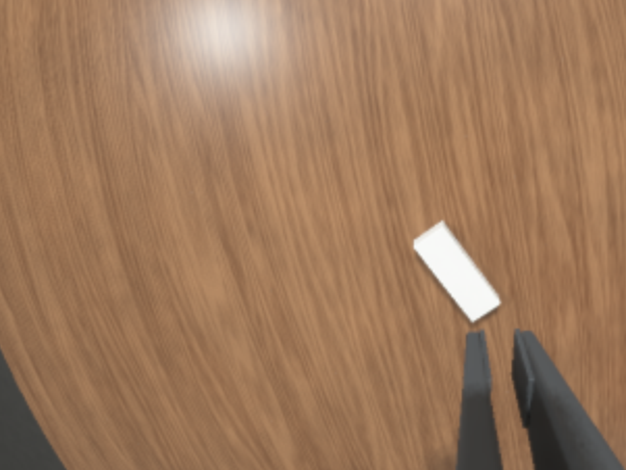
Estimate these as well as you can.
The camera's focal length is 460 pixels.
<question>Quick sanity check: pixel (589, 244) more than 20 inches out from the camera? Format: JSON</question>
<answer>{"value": false}</answer>
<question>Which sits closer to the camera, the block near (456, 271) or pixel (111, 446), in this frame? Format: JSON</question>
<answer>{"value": "block near (456, 271)"}</answer>
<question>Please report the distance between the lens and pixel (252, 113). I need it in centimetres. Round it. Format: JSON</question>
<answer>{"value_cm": 33}</answer>
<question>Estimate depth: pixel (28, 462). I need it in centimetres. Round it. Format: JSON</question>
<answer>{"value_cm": 190}</answer>
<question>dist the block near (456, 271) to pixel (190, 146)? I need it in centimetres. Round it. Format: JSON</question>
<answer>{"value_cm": 22}</answer>
